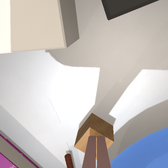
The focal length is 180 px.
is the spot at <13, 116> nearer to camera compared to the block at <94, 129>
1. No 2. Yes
1
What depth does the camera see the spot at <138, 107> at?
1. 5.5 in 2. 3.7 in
1
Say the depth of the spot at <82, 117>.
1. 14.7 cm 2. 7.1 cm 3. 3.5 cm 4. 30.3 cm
1
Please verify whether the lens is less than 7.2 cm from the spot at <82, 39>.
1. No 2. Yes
1
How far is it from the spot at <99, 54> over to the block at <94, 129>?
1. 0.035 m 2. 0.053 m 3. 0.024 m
2
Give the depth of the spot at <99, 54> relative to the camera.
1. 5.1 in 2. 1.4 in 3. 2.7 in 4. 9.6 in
1
